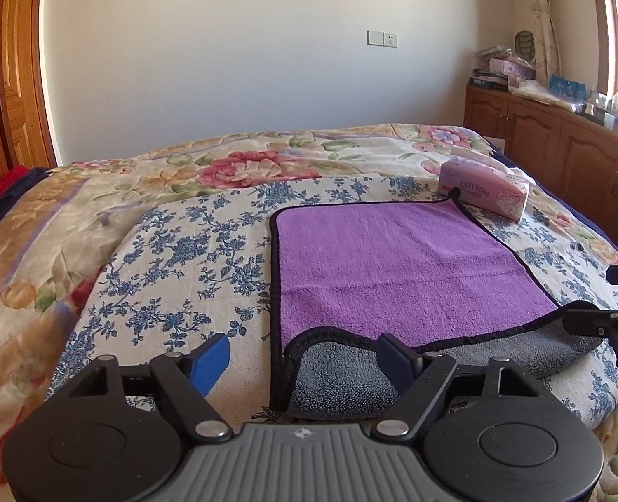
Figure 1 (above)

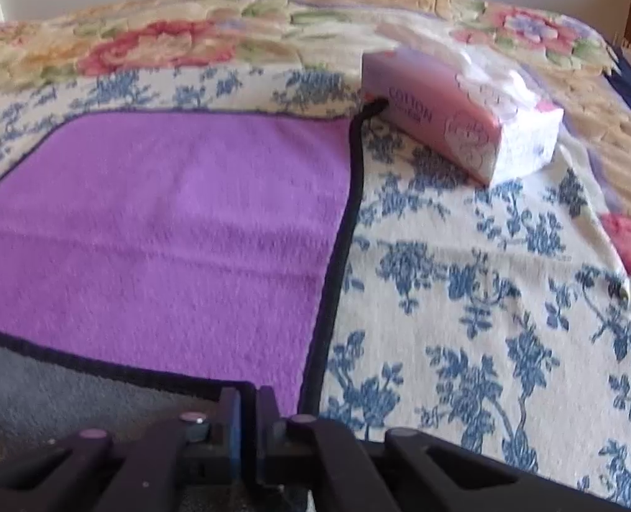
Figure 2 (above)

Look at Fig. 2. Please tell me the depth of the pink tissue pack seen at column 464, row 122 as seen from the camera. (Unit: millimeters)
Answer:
296 millimetres.
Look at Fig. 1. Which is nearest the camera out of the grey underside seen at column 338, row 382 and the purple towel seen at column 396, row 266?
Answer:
The grey underside.
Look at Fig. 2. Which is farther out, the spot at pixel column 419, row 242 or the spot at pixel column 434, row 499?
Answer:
The spot at pixel column 419, row 242.
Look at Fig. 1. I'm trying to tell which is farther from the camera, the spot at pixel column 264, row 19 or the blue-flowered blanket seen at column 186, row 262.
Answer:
The spot at pixel column 264, row 19.
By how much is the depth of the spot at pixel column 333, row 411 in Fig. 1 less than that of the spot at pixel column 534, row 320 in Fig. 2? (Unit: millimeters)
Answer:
74 millimetres.
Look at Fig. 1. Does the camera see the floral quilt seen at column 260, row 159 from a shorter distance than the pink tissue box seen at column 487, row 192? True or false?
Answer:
False.
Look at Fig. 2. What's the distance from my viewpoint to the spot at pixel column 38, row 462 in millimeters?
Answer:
65 millimetres.
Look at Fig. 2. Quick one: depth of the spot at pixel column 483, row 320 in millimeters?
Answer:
220 millimetres.
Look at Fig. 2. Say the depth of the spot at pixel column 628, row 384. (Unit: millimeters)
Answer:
191 millimetres.
